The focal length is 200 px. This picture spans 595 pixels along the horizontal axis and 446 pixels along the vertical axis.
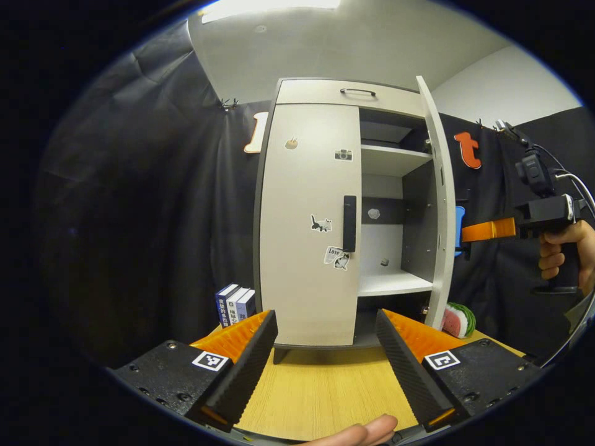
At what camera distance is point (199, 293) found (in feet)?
2.638

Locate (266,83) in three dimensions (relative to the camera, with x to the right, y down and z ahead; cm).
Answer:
(-27.2, -112.0, 106.7)

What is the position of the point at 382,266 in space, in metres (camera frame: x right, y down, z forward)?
(0.353, 0.208, 0.762)

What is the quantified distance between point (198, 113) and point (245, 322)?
36.65 inches

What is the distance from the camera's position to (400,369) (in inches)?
2.68

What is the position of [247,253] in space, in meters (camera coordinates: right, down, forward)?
(-0.250, 0.166, 0.951)

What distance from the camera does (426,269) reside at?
0.523 meters

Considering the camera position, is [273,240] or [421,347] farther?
[273,240]

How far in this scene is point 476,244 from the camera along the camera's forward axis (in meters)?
0.633

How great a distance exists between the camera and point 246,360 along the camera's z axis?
0.076m

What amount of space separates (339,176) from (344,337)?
1.659 ft

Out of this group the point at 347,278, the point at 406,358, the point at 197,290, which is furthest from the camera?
the point at 197,290

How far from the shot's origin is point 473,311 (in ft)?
2.059

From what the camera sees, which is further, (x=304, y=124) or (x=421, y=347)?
(x=304, y=124)

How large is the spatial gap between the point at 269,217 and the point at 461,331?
2.717 ft

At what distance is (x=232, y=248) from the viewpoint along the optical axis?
0.953 meters

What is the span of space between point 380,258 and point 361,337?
39.1cm

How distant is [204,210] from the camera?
0.885m

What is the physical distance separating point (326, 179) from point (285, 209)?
130 millimetres

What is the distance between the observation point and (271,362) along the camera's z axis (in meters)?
0.514

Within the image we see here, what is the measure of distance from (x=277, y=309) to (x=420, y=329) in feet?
1.465

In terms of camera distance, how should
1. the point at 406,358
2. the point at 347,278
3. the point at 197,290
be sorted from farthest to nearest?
1. the point at 197,290
2. the point at 347,278
3. the point at 406,358

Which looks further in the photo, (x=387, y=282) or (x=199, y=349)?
(x=387, y=282)
